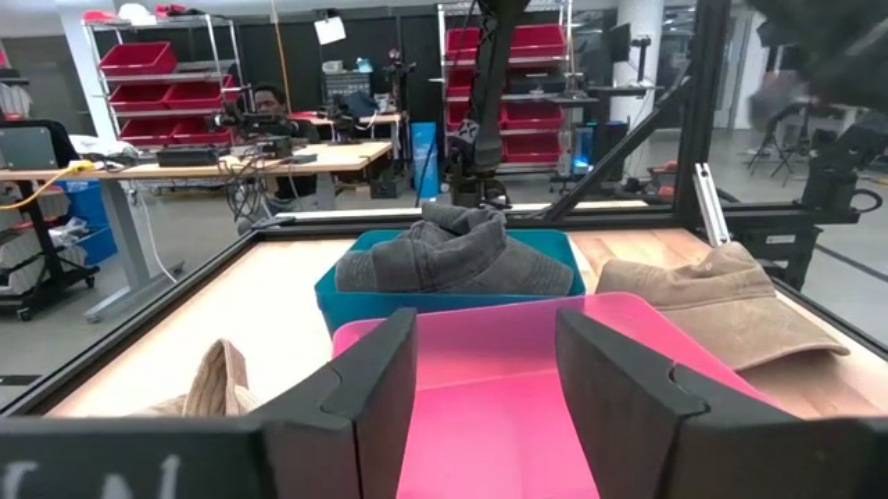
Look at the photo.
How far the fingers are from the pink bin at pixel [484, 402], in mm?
284
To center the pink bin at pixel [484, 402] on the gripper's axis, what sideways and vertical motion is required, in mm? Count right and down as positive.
(20, 188)
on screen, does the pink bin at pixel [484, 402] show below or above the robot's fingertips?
below
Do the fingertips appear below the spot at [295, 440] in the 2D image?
no
